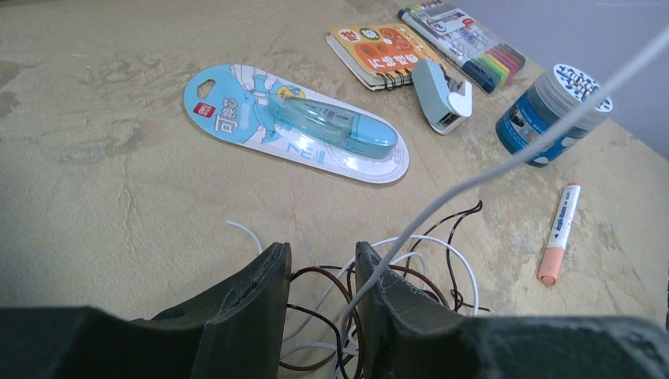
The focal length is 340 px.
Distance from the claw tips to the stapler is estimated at 19.6 cm.
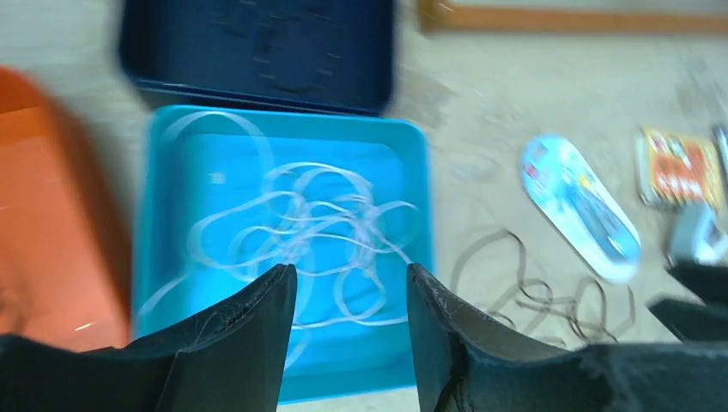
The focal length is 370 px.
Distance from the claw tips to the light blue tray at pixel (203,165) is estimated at 18.2 cm.
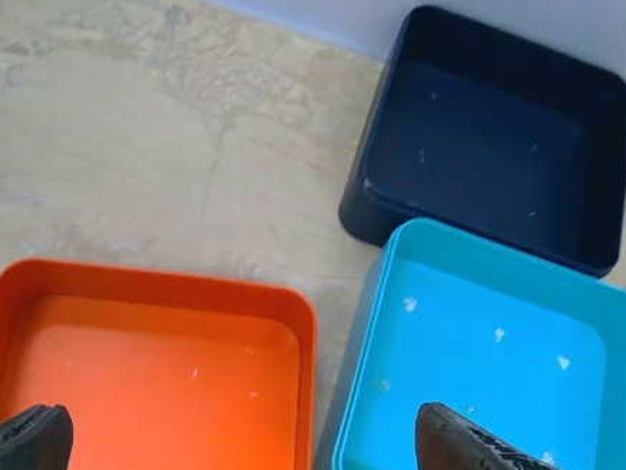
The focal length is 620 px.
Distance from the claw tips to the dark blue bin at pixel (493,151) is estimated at 42.3 cm.
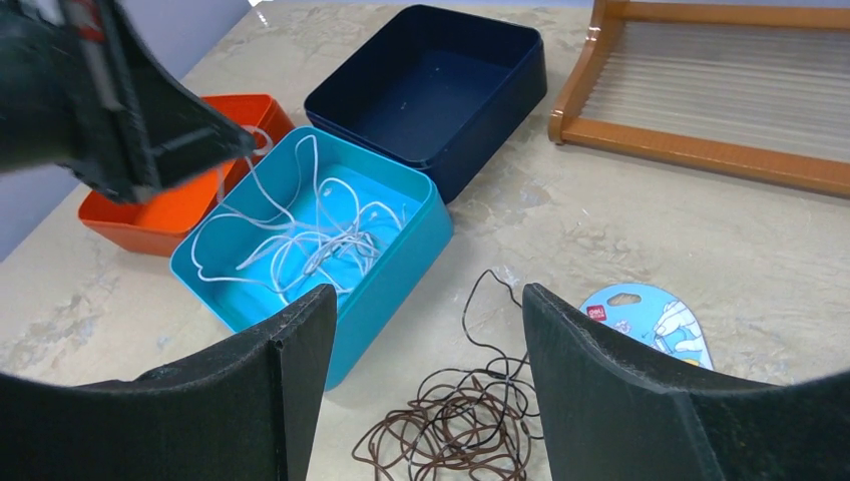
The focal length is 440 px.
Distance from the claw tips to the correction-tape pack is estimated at 20.9 cm.
